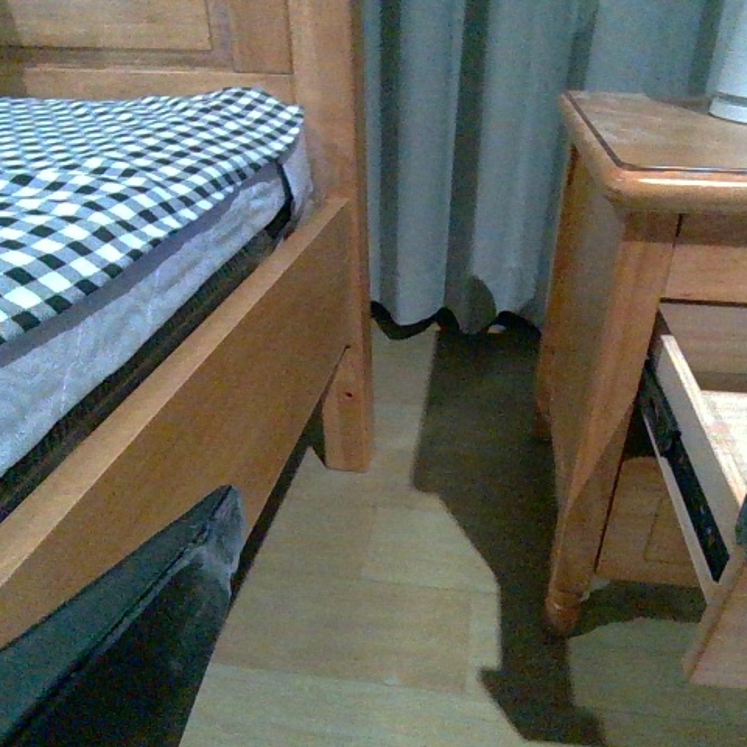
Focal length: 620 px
> Along the approach axis only, how far from the fingertips to the checked mattress seen at (77, 187), in inches?
11 inches
> To get my fingers lined up with the checked mattress seen at (77, 187), which way and how far do I move sideways, in inches?
8 inches left
